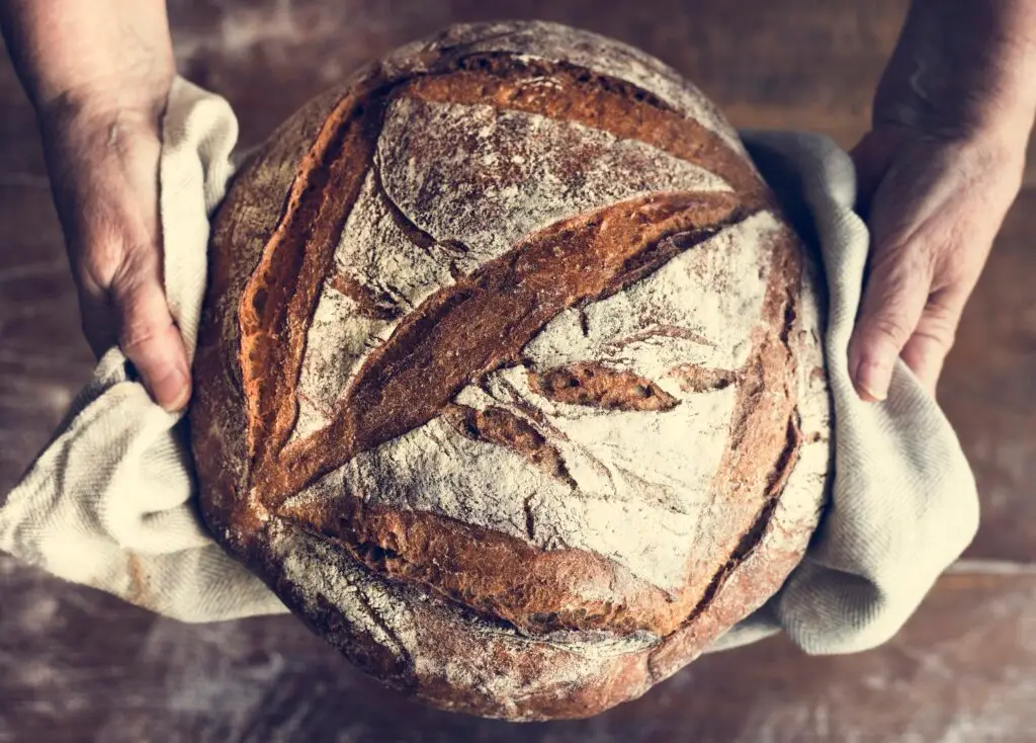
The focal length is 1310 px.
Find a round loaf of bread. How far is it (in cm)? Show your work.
Location: (512, 376)
Edges: (444, 33), (579, 712)
Size in pixels = sqrt((579 - 444)^2 + (712 - 33)^2) = 692 px
Real size ≈ 28.5 cm
Depth = focal length * real size / size in pixels = 1310 * 28.5 / 692 = 54.0 cm
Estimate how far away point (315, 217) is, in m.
0.55
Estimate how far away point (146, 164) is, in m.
0.60
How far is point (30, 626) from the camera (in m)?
0.78
